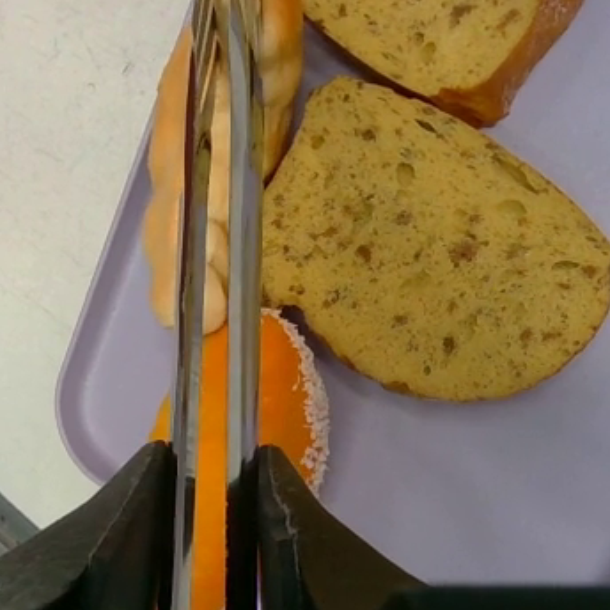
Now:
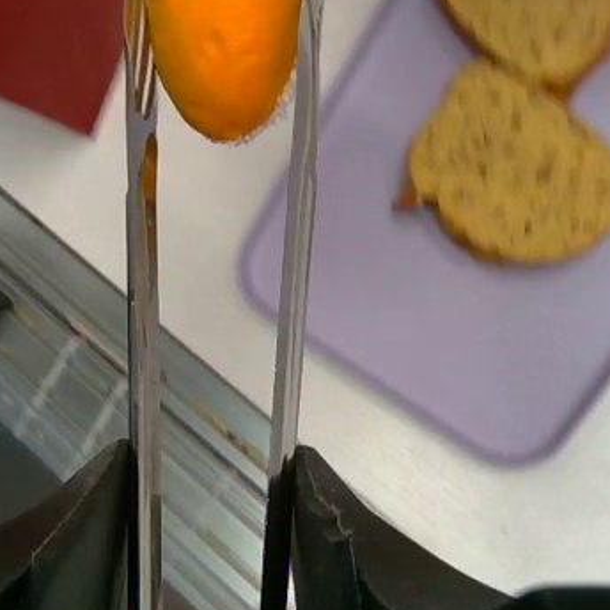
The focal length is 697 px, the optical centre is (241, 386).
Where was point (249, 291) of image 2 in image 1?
[81, 441]
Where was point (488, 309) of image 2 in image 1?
[414, 464]
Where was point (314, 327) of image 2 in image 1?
hidden
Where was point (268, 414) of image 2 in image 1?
out of view
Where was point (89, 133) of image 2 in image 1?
out of view
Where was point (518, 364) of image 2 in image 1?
[471, 551]
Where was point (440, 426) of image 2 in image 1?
out of view
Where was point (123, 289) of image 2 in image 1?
out of view
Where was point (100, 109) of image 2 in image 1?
out of view
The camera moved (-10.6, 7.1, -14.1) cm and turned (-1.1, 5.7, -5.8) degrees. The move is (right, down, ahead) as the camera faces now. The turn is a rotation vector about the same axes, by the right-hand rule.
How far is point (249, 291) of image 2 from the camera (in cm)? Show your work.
In image 1: (81, 441)
Lens distortion: small
With the camera's turn undone = (81, 441) rotated by (1.1, -5.7, 5.8) degrees = (2, 408)
Shift in x = 2 - 249 = -247 px
Pixels from centre = 2 - 241 = -239 px
Depth = (focal length * move right - pixels from centre * move ahead) / shift = (697 * (-10.6) - (-239) * (-14.1)) / (-247) = (-7388.2 - 3369.9) / (-247) = -10758.1 / (-247) = 43.6 cm
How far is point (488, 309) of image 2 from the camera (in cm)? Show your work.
In image 1: (414, 464)
Lens distortion: small
With the camera's turn undone = (414, 464) rotated by (1.1, -5.7, 5.8) degrees = (334, 462)
Shift in x = 334 - 488 = -154 px
Pixels from centre = 334 - 241 = 93 px
Depth = (focal length * move right - pixels from centre * move ahead) / shift = (697 * (-10.6) - 93 * (-14.1)) / (-154) = (-7388.2 - (-1311.3)) / (-154) = -6076.9 / (-154) = 39.5 cm
